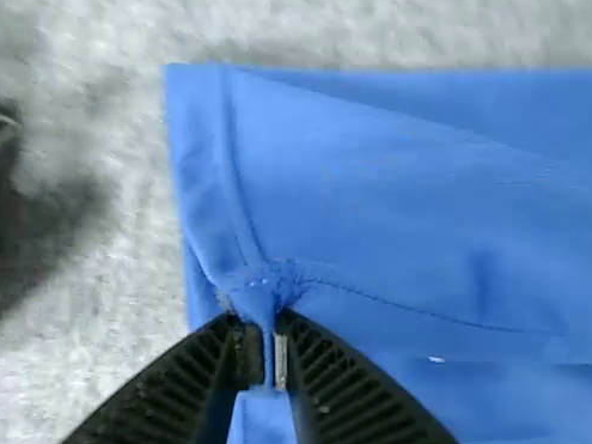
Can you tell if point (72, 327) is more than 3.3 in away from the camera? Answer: Yes
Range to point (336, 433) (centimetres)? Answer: 8.7
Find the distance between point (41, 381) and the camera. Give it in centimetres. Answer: 21.8
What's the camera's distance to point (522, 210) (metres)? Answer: 0.173
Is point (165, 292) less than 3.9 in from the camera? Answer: No
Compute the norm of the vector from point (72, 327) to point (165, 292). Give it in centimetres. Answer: 4.0
